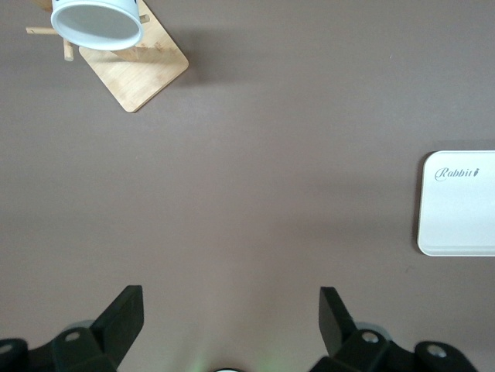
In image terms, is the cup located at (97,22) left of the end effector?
Yes.

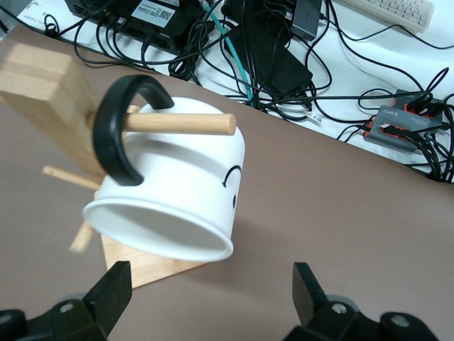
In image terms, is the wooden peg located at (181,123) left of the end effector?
Yes.

